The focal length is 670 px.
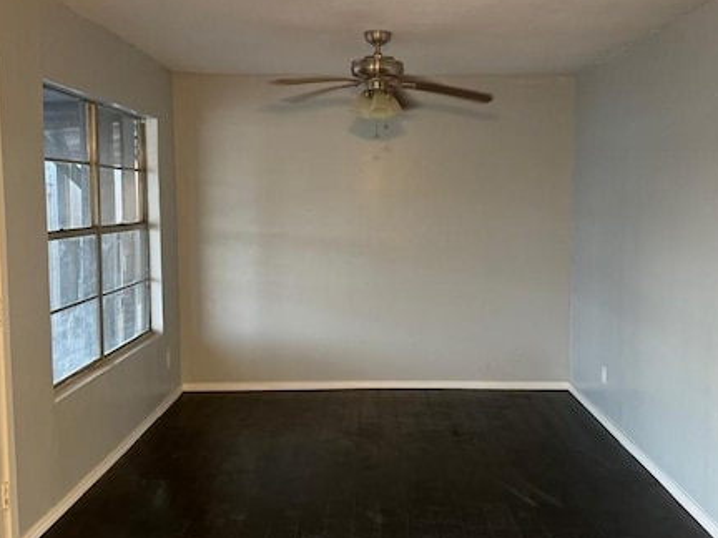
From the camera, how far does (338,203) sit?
5.12 metres

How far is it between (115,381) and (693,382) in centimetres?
308

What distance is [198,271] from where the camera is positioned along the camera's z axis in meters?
5.16

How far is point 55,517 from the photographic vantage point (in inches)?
123

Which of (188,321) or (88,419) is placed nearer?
(88,419)

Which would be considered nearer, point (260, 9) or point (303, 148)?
point (260, 9)

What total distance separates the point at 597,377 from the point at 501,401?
29.1 inches

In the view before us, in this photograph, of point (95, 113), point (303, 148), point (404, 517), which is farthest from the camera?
point (303, 148)

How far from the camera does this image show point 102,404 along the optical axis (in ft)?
12.1

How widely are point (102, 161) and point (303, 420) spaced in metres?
2.06

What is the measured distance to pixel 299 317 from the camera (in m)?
5.21

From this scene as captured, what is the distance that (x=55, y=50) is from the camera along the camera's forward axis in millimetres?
3131

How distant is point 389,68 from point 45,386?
2.26 metres

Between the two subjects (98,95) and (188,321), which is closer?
(98,95)

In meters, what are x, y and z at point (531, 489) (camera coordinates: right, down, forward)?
(0.89, 1.13, 3.41)

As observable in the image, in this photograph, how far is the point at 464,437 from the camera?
416 centimetres

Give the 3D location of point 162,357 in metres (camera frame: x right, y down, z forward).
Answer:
(-1.37, 0.62, 4.74)

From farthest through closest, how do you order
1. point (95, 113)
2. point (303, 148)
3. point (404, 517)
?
point (303, 148) > point (95, 113) > point (404, 517)

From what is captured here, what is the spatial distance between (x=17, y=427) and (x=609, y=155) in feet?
11.9

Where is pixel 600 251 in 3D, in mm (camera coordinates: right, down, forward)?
(1638, -118, 4422)

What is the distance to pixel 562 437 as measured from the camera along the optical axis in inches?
163

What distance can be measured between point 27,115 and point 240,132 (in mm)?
2273

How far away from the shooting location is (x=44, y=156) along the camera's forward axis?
10.0 feet
